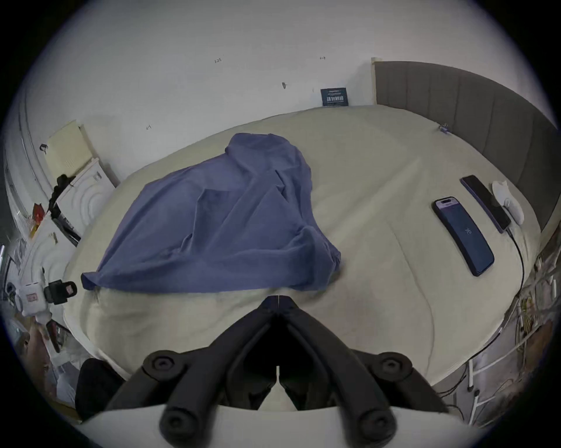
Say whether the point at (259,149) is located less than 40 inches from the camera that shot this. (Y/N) Y.
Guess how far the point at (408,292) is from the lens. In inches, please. 5.6
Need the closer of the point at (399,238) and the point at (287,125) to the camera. point at (399,238)
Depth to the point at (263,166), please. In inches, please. 13.5
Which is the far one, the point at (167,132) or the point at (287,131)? point at (167,132)
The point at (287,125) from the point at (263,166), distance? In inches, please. 15.8
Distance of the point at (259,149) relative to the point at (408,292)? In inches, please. 16.5
